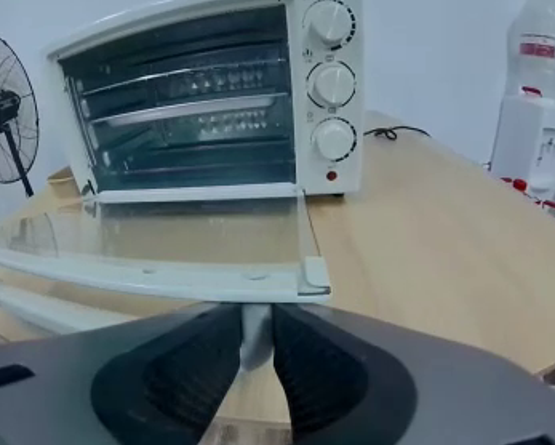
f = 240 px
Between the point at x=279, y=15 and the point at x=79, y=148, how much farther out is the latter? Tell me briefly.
by 3.2 in
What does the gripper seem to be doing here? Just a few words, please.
Opening or closing a toaster oven door
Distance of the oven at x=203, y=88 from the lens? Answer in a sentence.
It's about 10.5 in away.
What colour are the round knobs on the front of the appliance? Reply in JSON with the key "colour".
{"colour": "white"}
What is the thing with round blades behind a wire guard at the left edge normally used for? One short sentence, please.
It is a fan, used to move air and keep people cool.
